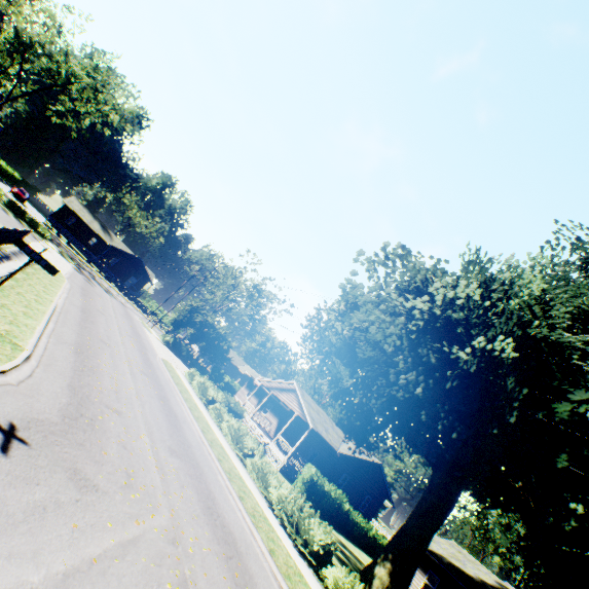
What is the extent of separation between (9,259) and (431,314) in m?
19.4

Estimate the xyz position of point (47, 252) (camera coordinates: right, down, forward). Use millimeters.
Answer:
(-20695, -3507, 27465)

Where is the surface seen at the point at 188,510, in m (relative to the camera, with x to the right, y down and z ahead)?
(-2.88, 5.87, 8.82)

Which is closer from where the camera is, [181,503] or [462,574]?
[181,503]

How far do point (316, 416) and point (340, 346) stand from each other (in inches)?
496

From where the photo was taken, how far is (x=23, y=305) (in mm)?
11697

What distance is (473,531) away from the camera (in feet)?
252

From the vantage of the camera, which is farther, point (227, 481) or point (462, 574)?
point (462, 574)

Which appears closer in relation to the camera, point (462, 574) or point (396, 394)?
point (396, 394)

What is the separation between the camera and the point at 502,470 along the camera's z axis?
14850 mm

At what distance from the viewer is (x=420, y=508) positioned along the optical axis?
16455mm

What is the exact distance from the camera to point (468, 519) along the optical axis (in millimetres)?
78291

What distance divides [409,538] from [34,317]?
18.9m

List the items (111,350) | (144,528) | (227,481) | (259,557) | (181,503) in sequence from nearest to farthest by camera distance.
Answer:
1. (144,528)
2. (181,503)
3. (259,557)
4. (227,481)
5. (111,350)

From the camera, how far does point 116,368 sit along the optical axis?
14.8 meters

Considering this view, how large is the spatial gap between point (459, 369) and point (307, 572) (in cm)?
925

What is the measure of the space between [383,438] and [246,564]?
40.9ft

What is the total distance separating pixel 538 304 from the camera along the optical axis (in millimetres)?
14858

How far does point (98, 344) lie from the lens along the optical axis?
15.7 m

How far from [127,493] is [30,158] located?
96.9 metres

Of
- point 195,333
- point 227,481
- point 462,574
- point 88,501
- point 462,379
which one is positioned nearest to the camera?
point 88,501

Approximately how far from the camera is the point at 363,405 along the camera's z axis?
21384mm

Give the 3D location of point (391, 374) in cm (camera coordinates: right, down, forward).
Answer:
(425, 355, 1448)
